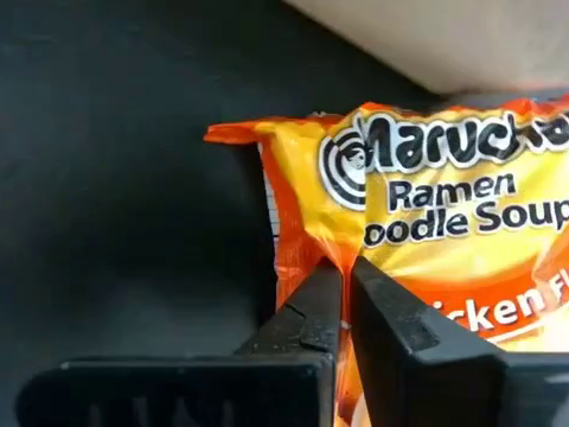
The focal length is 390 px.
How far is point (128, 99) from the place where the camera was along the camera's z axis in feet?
0.394

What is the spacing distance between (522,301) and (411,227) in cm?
4.3

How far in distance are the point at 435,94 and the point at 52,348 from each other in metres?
0.153

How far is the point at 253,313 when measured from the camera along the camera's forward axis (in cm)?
13.3

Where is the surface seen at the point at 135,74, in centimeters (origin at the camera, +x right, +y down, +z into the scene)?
(-4.5, -4.2, 12.0)

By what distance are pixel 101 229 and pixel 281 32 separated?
0.278 feet

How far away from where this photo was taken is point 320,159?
105mm

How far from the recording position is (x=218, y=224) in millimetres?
128

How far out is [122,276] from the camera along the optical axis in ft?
0.405

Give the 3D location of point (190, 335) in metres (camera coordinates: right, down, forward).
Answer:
(-0.031, 0.040, 0.129)

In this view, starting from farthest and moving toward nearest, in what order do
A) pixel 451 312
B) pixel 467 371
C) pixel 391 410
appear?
pixel 451 312, pixel 391 410, pixel 467 371

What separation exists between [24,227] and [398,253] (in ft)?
0.354

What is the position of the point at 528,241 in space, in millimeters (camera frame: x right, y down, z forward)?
(75, 9, 114)

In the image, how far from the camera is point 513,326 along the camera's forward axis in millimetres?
112

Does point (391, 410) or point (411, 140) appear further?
point (411, 140)

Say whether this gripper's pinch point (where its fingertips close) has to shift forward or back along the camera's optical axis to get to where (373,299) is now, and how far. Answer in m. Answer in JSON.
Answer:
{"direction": "back", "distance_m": 0.031}

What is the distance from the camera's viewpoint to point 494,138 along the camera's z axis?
4.57 inches

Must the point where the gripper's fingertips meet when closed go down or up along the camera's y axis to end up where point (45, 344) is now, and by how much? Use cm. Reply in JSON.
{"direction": "down", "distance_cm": 2.1}

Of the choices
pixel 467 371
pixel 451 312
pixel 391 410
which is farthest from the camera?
pixel 451 312

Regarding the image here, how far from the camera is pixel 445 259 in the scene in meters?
0.110

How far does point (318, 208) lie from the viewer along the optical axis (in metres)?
0.103

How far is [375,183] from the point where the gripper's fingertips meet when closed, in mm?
28

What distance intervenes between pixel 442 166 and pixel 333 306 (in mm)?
63

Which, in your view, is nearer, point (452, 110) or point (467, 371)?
point (467, 371)

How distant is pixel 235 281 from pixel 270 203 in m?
0.034

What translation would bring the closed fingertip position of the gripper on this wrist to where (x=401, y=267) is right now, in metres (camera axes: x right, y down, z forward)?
(0.014, -0.003, -0.001)
